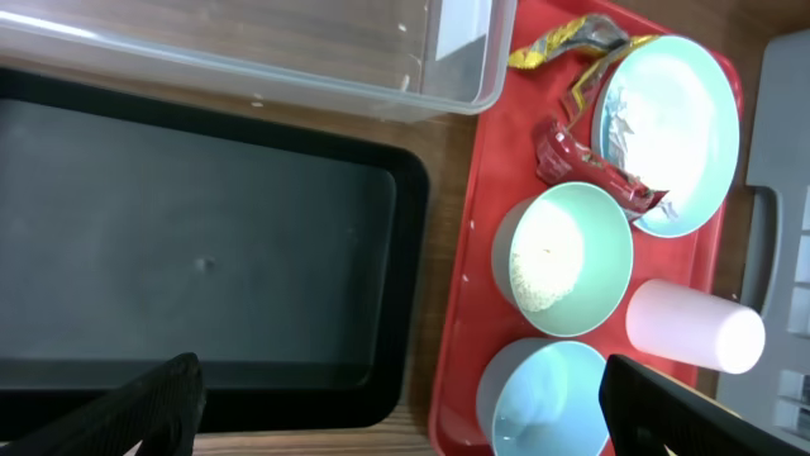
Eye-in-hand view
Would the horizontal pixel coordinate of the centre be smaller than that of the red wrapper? Yes.
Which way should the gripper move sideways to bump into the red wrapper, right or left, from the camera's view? Right.
